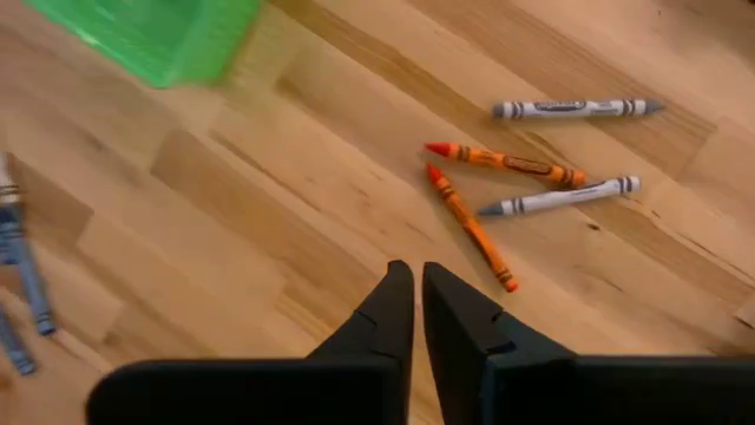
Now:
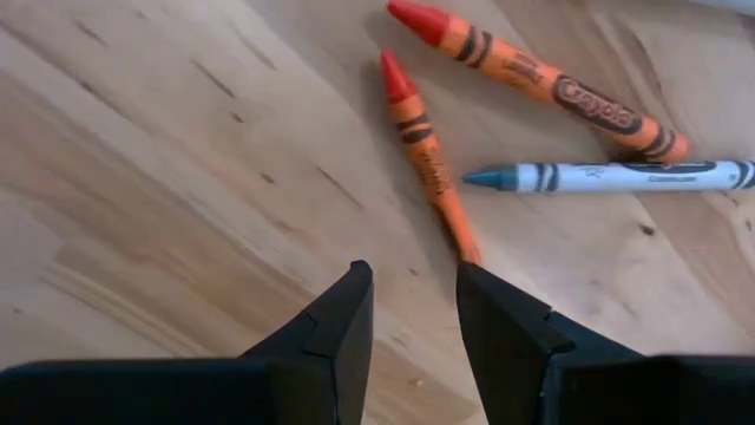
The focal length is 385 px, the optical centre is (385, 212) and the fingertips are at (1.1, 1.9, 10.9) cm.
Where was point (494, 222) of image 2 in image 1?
[502, 236]
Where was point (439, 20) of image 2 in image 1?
[446, 146]
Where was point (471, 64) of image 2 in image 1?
[464, 160]
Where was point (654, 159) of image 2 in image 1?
[571, 185]
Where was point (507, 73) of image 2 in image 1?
[480, 160]
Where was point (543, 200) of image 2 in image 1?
[525, 219]
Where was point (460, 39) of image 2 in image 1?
[456, 151]
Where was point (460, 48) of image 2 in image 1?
[457, 155]
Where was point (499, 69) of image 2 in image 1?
[476, 159]
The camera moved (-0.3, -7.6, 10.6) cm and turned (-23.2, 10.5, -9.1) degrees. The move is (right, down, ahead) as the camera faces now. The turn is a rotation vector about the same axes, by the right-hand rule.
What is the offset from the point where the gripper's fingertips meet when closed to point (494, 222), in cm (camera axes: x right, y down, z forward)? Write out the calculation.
In image 1: (502, 236)
Lens distortion: small
Without the rotation = (502, 236) rotated by (23.2, -10.5, 9.1) degrees = (439, 90)
Disparity in y = 90 - 222 = -132 px
Pixels from centre = 90 - 212 = -122 px
Depth = (focal length * move down - pixels from centre * move ahead) / disparity = (385 * (-7.6) - (-122) * 10.6) / (-132) = (-2926 - (-1293.2)) / (-132) = -1632.8 / (-132) = 12.4 cm
Right of the camera = (x - centre x) * depth / focal length = (494 - 385) * 12.4 / 385 = 3.5 cm
Down from the camera = (y - centre y) * depth / focal length = (222 - 212) * 12.4 / 385 = 0.3 cm
Offset = (right, down, depth) - fingertips = (3.5, 0.3, 12.4) - (1.1, 1.9, 10.9) = (2.4, -1.6, 1.5) cm
If I closed now, would that point be between the fingertips? no
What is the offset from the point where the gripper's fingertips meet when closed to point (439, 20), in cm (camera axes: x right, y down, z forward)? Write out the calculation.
In image 1: (446, 146)
Lens distortion: small
Without the rotation = (446, 146) rotated by (23.2, -10.5, 9.1) degrees = (403, -27)
Disparity in y = -27 - 20 = -47 px
Pixels from centre = -27 - 212 = -239 px
Depth = (focal length * move down - pixels from centre * move ahead) / disparity = (385 * (-7.6) - (-239) * 10.6) / (-47) = (-2926 - (-2533.4)) / (-47) = -392.6 / (-47) = 8.4 cm
Right of the camera = (x - centre x) * depth / focal length = (439 - 385) * 8.4 / 385 = 1.2 cm
Down from the camera = (y - centre y) * depth / focal length = (20 - 212) * 8.4 / 385 = -4.2 cm
Offset = (right, down, depth) - fingertips = (1.2, -4.2, 8.4) - (1.1, 1.9, 10.9) = (0.1, -6.1, -2.5) cm
If I closed now, would that point be between the fingertips? no
